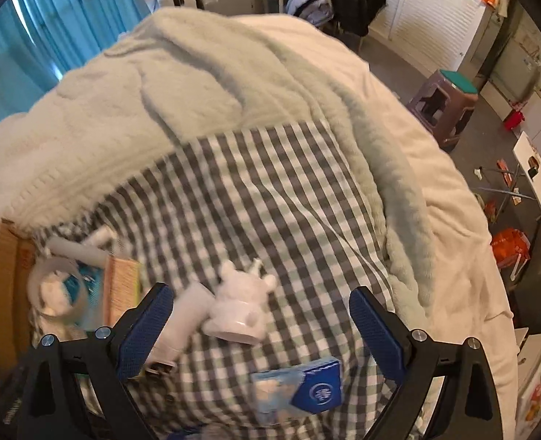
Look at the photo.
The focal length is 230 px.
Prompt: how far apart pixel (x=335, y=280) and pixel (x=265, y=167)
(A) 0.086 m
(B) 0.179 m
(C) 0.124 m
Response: (C) 0.124 m

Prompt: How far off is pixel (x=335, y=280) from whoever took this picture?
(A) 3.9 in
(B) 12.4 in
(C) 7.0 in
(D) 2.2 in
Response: (C) 7.0 in

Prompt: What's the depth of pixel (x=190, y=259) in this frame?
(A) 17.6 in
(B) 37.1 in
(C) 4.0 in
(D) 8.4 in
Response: (D) 8.4 in

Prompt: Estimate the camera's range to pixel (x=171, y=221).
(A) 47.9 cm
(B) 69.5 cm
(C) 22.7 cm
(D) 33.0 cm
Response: (C) 22.7 cm

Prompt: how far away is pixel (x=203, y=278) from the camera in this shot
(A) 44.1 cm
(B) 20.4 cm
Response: (B) 20.4 cm

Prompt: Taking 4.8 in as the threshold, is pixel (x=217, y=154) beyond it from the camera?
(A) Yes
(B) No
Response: (A) Yes

